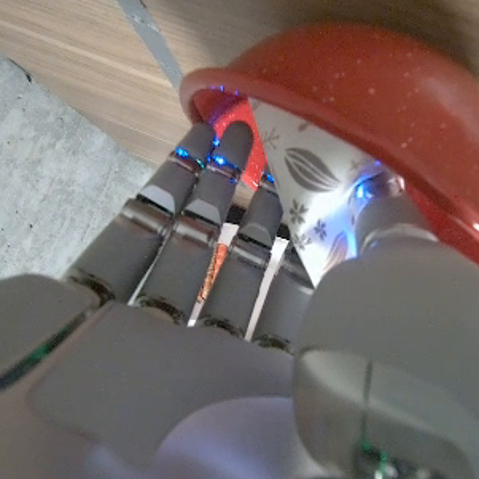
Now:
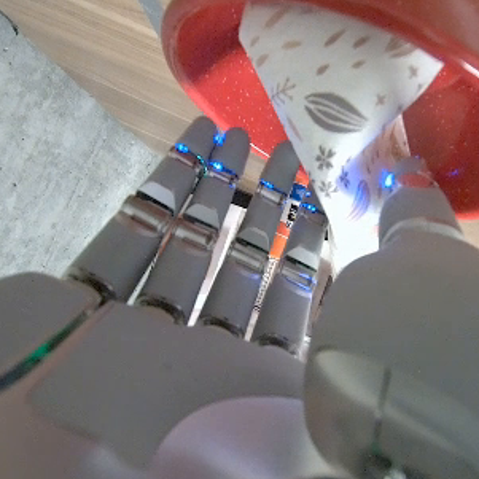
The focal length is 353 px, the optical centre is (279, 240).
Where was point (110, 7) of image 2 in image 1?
[124, 61]
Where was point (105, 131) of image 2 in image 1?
[117, 163]
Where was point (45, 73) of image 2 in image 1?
[57, 115]
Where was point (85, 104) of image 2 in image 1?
[96, 139]
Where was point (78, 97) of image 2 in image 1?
[90, 134]
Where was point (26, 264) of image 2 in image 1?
hidden
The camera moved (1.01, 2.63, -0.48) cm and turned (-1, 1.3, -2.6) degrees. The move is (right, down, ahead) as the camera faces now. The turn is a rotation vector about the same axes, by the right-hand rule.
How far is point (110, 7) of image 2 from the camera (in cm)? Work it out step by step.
In image 1: (124, 61)
Lens distortion: small, but non-square pixels can throw off triangulation
Depth by eye ≈ 25.2 cm
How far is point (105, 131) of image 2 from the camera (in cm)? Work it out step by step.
In image 1: (117, 163)
Lens distortion: small, but non-square pixels can throw off triangulation
Depth by eye ≈ 60.7 cm
